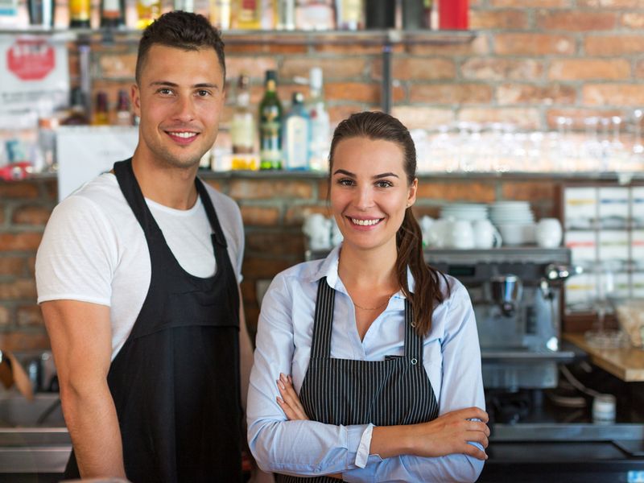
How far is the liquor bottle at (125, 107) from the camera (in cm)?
275.0
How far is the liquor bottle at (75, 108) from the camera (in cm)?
275.2
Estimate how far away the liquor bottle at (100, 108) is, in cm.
275.0
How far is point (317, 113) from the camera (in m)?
2.66
